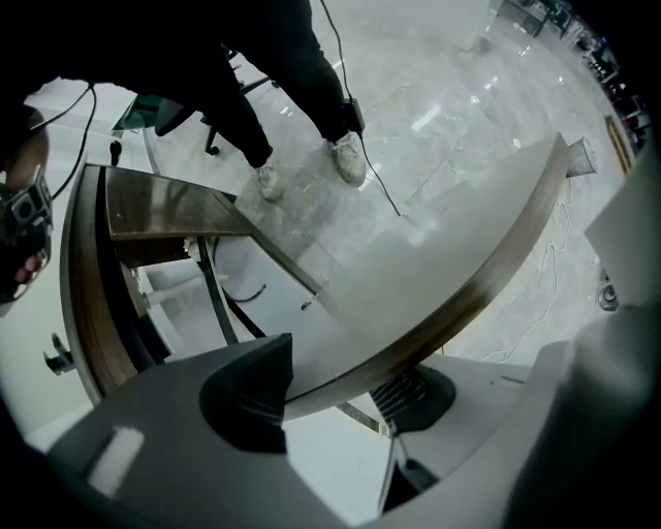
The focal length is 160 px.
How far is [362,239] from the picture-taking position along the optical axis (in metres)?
0.672

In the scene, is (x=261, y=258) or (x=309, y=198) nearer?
(x=261, y=258)

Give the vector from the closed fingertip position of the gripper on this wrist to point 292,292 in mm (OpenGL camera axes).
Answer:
(-136, -52, -417)

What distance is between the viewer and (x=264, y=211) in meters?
0.767

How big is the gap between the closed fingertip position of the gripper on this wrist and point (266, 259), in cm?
49.4

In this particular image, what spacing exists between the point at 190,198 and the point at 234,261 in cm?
29.7

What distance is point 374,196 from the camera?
2.090 ft

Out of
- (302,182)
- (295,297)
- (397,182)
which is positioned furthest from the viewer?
(302,182)

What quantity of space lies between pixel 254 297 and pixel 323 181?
0.587 m

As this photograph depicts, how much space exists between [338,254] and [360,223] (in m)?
0.171

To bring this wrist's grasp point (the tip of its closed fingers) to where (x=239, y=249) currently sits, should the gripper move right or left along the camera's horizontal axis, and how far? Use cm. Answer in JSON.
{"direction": "left", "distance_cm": 36.8}

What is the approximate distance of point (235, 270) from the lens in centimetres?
58.4

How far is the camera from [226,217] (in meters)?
0.523

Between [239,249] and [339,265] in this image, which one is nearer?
[239,249]

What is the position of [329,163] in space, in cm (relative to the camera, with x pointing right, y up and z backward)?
(0.1, 46.1, -65.6)

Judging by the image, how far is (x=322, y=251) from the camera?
0.718 m

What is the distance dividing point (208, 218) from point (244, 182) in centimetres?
49.0

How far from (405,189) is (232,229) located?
70.8 centimetres

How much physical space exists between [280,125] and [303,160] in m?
0.304

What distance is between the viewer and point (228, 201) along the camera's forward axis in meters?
0.658

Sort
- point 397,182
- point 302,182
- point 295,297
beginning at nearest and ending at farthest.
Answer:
point 295,297 < point 397,182 < point 302,182

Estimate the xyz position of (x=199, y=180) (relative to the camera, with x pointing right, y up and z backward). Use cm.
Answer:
(-95.7, 60.8, -87.4)

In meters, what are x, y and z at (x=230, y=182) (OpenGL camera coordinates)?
(-0.610, 0.496, -0.808)

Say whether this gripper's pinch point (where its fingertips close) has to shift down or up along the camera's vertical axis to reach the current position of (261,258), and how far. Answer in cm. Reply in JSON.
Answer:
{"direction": "up", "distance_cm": 6.7}

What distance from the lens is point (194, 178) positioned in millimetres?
885

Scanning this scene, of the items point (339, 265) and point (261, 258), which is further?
point (339, 265)

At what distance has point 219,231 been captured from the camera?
16.56 inches
